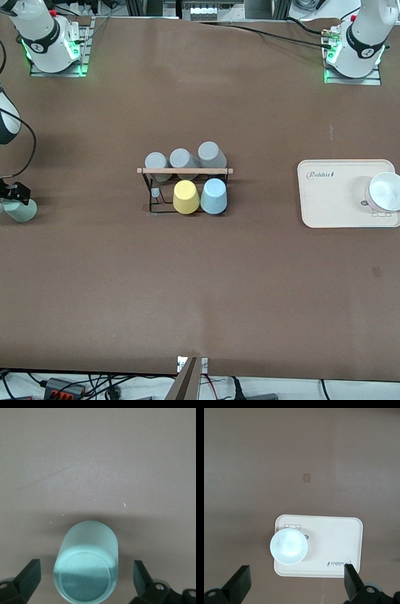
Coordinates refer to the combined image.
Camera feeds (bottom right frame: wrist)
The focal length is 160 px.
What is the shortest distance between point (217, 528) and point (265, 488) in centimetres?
21.7

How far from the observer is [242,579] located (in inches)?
5.23

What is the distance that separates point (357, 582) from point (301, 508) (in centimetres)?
44.2

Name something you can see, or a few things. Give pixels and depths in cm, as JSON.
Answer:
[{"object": "white bowl", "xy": [288, 545], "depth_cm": 54.3}, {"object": "cream rectangular tray", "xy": [339, 542], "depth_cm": 55.7}, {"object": "brown desk", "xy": [307, 457], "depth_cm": 53.9}]

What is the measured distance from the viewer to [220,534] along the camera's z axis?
21.98 inches

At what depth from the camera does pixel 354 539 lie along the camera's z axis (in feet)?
1.821

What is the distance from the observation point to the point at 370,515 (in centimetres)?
55.2

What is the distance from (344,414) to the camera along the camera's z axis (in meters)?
0.529

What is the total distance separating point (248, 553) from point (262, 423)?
0.448 metres

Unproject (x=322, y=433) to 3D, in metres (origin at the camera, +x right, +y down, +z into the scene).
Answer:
(0.070, -0.244, 0.534)

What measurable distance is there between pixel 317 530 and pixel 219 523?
0.341m

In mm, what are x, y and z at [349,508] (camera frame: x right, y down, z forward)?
(167, 8, 551)

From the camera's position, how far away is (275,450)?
539 mm

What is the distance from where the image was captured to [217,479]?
0.546 metres

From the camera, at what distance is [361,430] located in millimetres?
532

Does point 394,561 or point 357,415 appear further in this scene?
point 394,561
